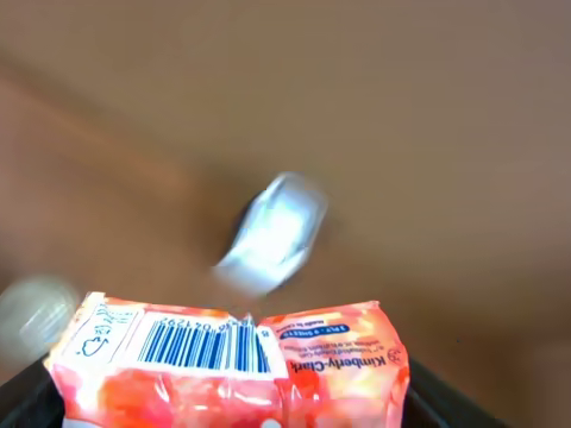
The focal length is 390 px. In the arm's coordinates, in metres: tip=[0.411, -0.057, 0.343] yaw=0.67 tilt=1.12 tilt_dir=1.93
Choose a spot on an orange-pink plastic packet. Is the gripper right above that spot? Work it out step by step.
Orange-pink plastic packet: pixel (325, 371)
Where the gripper would land: (225, 351)
Error right in the image ~ 0.003 m
Error up in the image ~ -0.010 m
Image right, in the arm's axes = (cos(yaw), sin(yaw)) = (cos(0.67), sin(0.67)) = (0.784, 0.621)
Image up, in the arm's axes = (-sin(yaw), cos(yaw)) = (-0.621, 0.784)
Move = error right * image right + error up * image up = 0.003 * (0.784, 0.621) + (-0.010) * (-0.621, 0.784) = (0.009, -0.006) m
Target = tip + move = (0.411, -0.057) + (0.009, -0.006) = (0.420, -0.063) m
Length of the move = sqrt(0.009**2 + (-0.006)**2) = 0.011 m
Lined up (within 0.02 m)? 0.011 < 0.02, so yes
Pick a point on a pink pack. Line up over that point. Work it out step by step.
Pink pack: pixel (228, 369)
Where the gripper would land: (225, 351)
Error right in the image ~ -0.012 m
Error up in the image ~ -0.009 m
Image right, in the arm's axes = (cos(yaw), sin(yaw)) = (cos(0.67), sin(0.67)) = (0.784, 0.621)
Image up, in the arm's axes = (-sin(yaw), cos(yaw)) = (-0.621, 0.784)
Move = error right * image right + error up * image up = -0.012 * (0.784, 0.621) + (-0.009) * (-0.621, 0.784) = (-0.004, -0.015) m
Target = tip + move = (0.411, -0.057) + (-0.004, -0.015) = (0.407, -0.072) m
Length of the move = sqrt((-0.004)**2 + (-0.015)**2) = 0.016 m
Lined up already (within 0.02 m)? 0.016 < 0.02, so yes
